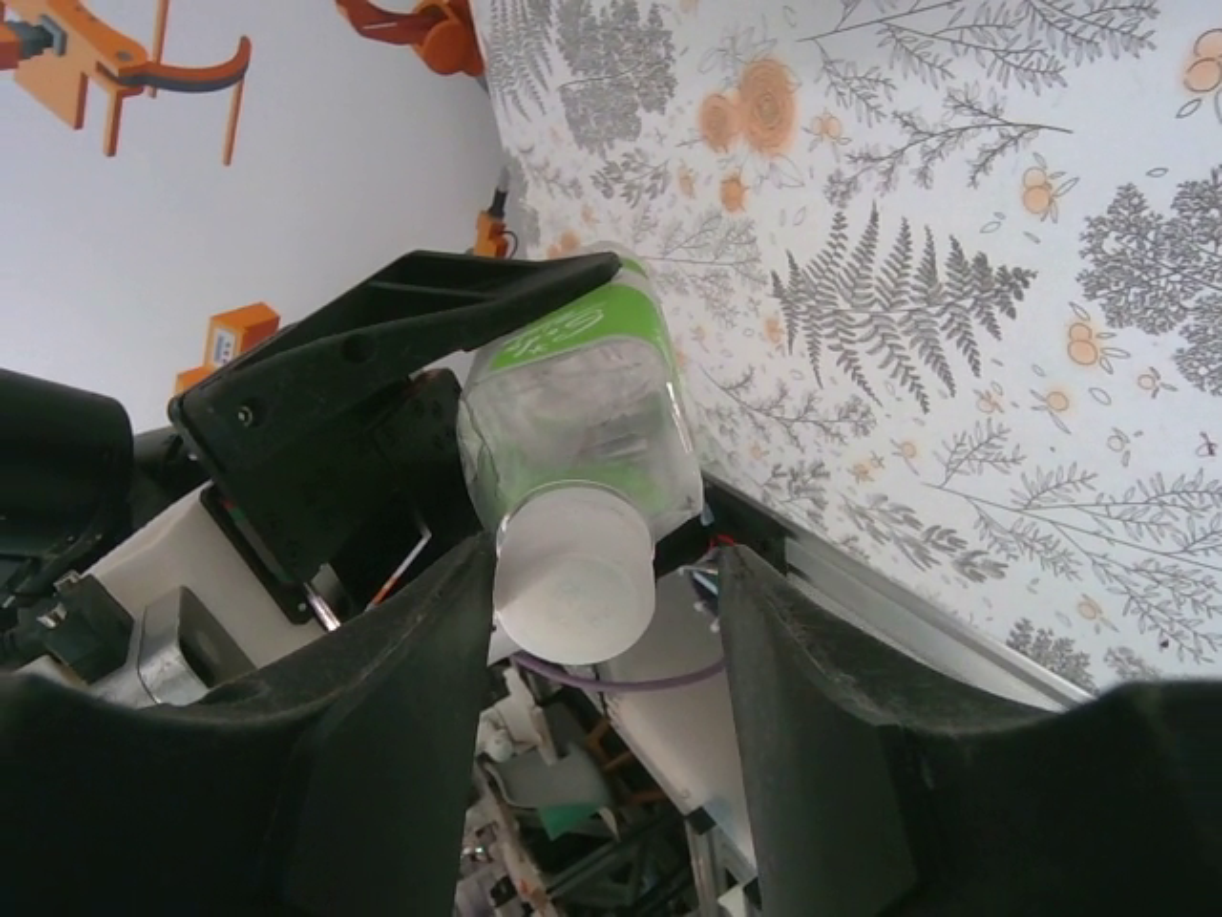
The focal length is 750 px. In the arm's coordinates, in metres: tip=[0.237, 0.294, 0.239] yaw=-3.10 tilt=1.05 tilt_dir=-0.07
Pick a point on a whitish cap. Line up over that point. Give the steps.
Whitish cap: pixel (573, 579)
Where the gripper would land: (605, 552)
Gap right in the image: about 0.005 m, ignoring height (the point only appears left of the landing spot because of the viewpoint)
Gap up in the image: about 0.004 m
Image right, in the arm's axes = (cos(yaw), sin(yaw)) = (cos(-3.10), sin(-3.10)) = (-0.999, -0.042)
Image up, in the arm's axes = (-sin(yaw), cos(yaw)) = (0.042, -0.999)
Move = gap right * image right + gap up * image up = 0.005 * (-0.999, -0.042) + 0.004 * (0.042, -0.999) = (-0.005, -0.004) m
Target = tip + move = (0.237, 0.294) + (-0.005, -0.004) = (0.232, 0.290) m
Length of the move = sqrt((-0.005)^2 + (-0.004)^2) = 0.006 m
Already lined up (within 0.02 m)? 0.006 < 0.02, so yes
